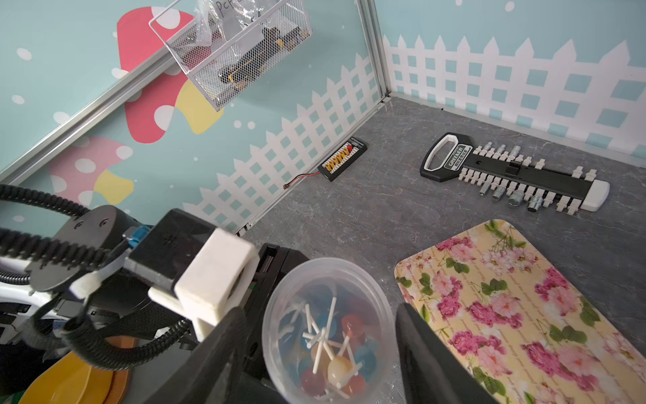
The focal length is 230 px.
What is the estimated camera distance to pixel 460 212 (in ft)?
1.490

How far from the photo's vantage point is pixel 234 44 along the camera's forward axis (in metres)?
0.403

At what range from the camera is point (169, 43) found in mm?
447

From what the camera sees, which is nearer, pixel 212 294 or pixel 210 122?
pixel 212 294

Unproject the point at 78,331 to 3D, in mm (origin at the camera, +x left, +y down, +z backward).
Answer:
(114, 61, -108)

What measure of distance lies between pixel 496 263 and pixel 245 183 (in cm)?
64.3

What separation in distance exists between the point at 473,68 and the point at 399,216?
14.85 inches

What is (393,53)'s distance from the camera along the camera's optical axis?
0.699 metres

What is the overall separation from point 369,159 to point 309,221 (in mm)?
236

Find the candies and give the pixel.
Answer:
[332,353]

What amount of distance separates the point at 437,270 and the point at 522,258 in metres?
0.129

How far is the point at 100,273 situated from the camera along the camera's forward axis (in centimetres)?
10.9

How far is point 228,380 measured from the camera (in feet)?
0.266

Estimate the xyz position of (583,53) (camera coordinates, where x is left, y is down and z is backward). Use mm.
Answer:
(-448, -223, -379)

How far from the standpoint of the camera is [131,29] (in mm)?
439

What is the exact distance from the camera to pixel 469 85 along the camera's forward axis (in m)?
0.570

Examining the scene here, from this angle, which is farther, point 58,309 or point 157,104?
point 157,104

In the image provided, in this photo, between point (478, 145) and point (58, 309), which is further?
point (478, 145)
